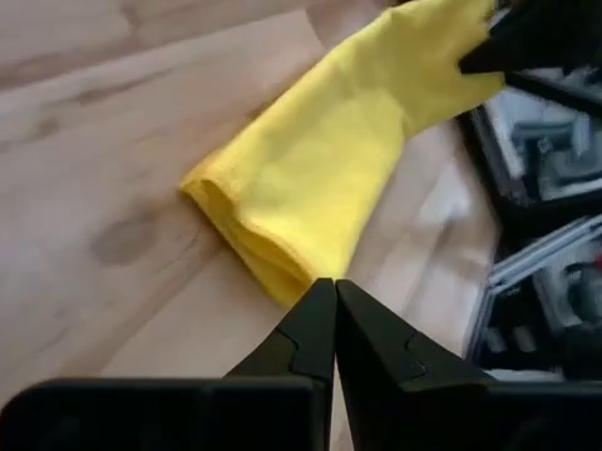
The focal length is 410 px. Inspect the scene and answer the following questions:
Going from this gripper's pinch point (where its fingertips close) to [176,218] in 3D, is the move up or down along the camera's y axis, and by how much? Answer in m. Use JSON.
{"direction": "up", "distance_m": 0.023}

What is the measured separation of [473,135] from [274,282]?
1.211 feet

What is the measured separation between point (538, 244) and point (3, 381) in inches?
19.65

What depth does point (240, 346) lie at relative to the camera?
193 millimetres

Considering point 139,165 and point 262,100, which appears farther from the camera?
point 262,100

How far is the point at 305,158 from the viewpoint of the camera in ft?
0.771

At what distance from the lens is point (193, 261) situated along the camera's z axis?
0.183 metres

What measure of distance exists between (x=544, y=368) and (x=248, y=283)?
56.0 cm

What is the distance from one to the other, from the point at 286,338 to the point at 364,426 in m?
0.023

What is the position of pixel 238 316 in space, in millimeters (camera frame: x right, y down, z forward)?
(-30, 44, 195)

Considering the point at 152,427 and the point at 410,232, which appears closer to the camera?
the point at 152,427

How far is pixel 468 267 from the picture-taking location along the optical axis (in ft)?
1.365

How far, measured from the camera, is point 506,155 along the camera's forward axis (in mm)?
491

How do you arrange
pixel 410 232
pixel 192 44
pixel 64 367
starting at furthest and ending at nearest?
1. pixel 410 232
2. pixel 192 44
3. pixel 64 367

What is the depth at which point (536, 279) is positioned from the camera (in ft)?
1.705

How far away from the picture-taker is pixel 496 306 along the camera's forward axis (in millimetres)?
561

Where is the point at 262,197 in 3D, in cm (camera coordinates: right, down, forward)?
(-1.9, -1.4, 20.1)

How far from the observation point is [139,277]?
164 millimetres

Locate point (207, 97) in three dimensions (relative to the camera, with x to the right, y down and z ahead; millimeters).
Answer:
(-48, -66, 208)

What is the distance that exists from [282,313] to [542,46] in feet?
0.761

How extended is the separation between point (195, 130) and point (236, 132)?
2.6cm

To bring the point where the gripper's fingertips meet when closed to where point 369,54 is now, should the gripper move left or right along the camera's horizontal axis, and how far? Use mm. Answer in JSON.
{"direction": "right", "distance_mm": 34}

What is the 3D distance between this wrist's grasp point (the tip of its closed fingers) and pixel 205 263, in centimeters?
9.6

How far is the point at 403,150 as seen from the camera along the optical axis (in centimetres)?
35.9

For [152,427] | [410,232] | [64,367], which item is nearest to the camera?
[152,427]

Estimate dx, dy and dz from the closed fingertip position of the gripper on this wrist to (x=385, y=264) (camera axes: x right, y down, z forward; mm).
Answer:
(52, 9, 190)

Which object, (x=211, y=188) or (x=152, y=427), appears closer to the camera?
(x=152, y=427)
